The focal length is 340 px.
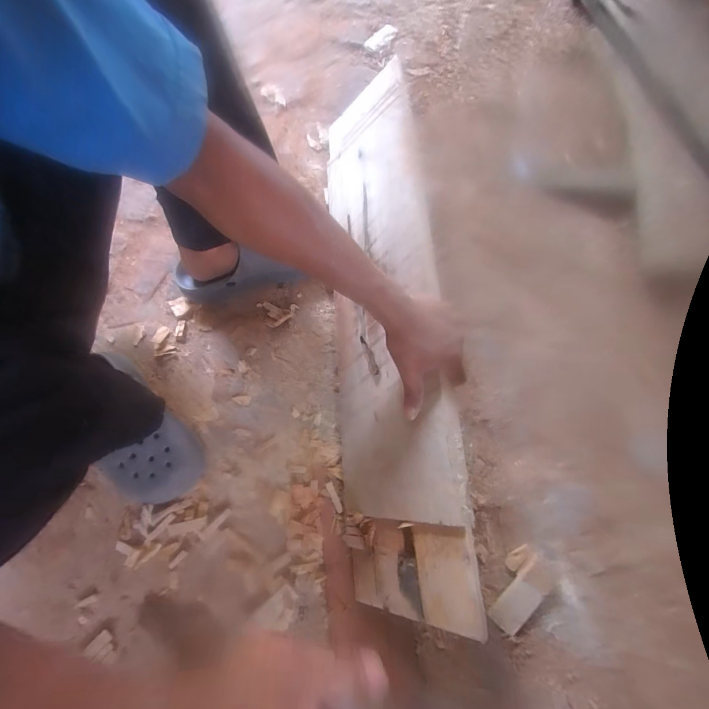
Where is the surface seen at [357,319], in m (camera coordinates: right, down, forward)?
(0.005, -0.053, 0.520)

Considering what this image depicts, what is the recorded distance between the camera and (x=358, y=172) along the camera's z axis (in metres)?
0.586

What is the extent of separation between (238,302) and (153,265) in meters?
0.183

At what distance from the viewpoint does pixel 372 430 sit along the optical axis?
1.551ft

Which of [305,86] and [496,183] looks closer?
[496,183]

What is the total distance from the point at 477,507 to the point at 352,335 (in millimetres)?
318

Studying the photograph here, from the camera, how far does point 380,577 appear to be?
1.417ft

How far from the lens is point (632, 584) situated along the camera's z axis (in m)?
0.488

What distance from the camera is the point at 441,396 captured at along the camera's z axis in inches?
15.68

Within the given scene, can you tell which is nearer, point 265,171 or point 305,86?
point 265,171

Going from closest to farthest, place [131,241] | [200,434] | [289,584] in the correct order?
[289,584] < [200,434] < [131,241]

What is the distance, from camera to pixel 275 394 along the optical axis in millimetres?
551

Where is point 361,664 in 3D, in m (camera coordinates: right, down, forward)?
(0.005, 0.198, 0.216)

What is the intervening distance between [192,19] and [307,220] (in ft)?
0.567

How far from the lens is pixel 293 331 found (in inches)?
22.91

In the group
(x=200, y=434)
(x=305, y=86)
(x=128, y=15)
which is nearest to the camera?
(x=128, y=15)

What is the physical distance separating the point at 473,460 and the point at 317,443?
24.4cm

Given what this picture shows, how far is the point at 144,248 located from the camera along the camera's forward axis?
0.640 metres

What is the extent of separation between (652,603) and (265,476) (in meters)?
0.586

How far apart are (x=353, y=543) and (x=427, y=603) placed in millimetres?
118

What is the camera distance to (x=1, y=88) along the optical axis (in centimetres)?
16.5

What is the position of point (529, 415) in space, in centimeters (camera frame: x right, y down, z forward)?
(28.6, 10.0, 55.6)

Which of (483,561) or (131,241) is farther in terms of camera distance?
(131,241)
